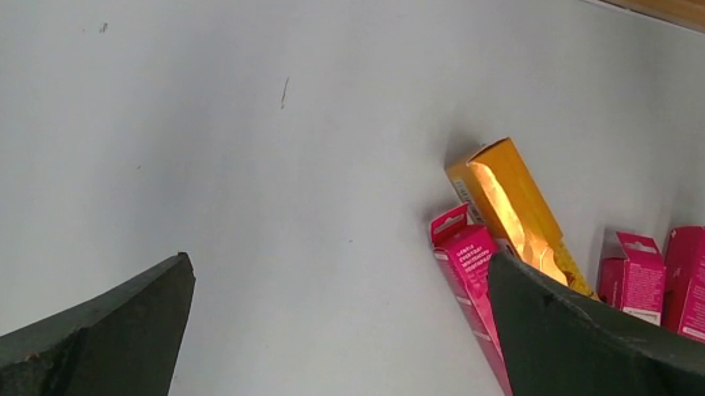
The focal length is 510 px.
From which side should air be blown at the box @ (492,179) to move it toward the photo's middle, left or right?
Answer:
right
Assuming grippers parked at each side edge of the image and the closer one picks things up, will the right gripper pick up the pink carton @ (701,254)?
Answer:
yes
